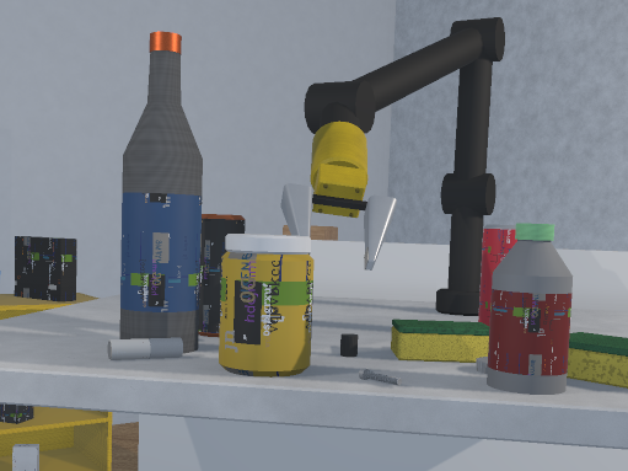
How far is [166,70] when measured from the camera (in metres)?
0.73

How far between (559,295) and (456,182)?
575mm

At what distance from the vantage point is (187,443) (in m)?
1.41

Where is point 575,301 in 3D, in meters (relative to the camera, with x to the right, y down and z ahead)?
(0.446, 0.113, 1.316)

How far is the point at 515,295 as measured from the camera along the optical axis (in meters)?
0.60

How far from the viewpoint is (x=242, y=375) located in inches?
24.77

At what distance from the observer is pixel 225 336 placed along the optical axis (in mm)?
636

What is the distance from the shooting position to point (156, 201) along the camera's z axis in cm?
71.1

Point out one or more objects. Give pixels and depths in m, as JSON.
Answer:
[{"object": "battery", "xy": [145, 348], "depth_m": 0.681}, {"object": "bottle", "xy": [530, 316], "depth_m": 0.597}]

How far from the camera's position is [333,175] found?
82.4 centimetres

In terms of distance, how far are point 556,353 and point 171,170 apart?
14.66 inches

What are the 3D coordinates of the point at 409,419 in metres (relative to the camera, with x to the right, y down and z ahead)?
(0.073, 0.140, 0.578)

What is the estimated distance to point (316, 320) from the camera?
3.356 feet

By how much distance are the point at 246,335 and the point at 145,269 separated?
14.4 centimetres

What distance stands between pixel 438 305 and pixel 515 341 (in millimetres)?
571
